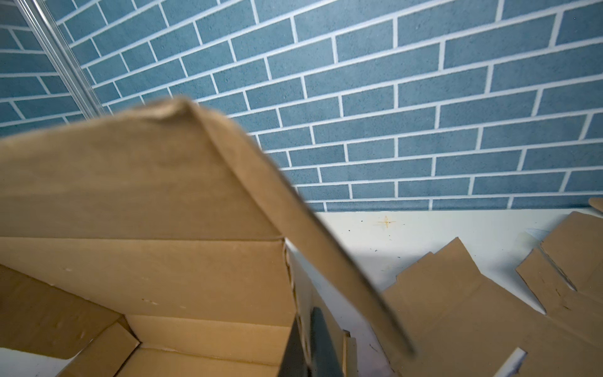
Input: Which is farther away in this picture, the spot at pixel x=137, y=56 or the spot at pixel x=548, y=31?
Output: The spot at pixel x=137, y=56
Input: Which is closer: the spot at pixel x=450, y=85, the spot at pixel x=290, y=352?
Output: The spot at pixel x=290, y=352
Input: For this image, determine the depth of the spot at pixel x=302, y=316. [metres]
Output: Roughly 0.077 m
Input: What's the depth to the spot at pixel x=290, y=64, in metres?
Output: Roughly 0.380 m
